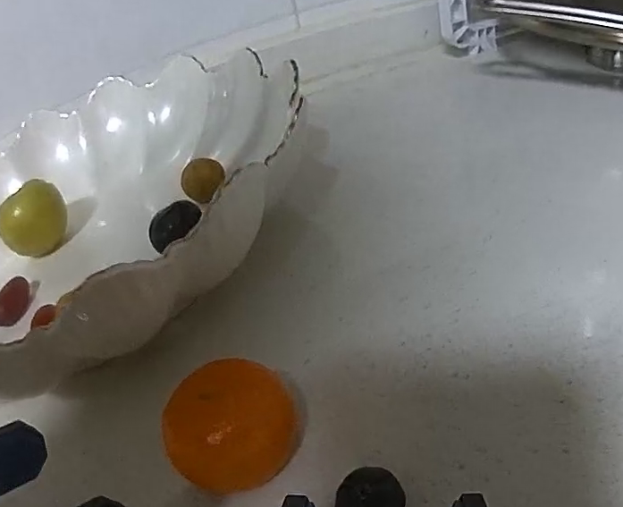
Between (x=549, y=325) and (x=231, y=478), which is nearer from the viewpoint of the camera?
(x=231, y=478)

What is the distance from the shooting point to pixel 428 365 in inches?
7.92

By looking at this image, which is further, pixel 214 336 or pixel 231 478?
pixel 214 336

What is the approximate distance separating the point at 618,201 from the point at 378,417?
6.93 inches

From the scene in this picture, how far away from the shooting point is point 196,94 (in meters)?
0.364

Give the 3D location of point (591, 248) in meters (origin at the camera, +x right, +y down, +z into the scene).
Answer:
(0.128, -0.006, 0.232)

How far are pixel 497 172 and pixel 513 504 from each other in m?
0.199

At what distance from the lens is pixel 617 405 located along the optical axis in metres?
0.166

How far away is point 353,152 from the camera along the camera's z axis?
1.142ft

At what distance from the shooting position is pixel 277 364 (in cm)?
22.0

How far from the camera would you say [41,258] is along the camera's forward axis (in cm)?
32.8

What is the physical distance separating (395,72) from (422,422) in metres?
0.348

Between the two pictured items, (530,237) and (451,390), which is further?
(530,237)

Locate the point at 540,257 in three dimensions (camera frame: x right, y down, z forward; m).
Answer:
(0.103, -0.001, 0.235)

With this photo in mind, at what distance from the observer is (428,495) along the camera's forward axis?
0.521 ft

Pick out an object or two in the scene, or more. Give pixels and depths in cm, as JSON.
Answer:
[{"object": "small dark fruit", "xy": [371, 501], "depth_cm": 15.1}]

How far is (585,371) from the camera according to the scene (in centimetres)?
18.1

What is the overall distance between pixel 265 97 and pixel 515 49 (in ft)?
0.899
